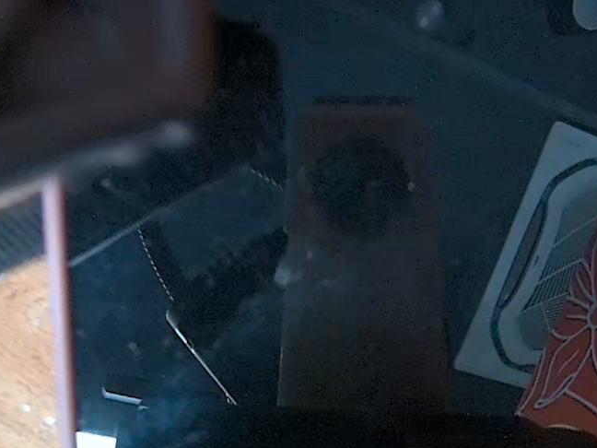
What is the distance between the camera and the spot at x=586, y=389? 8.4 centimetres.
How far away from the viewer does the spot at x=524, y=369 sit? 8.4 centimetres.
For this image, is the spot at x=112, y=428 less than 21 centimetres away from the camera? Yes.
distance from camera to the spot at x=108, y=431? 8.7 centimetres.
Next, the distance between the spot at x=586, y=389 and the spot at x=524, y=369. 0.9 centimetres.
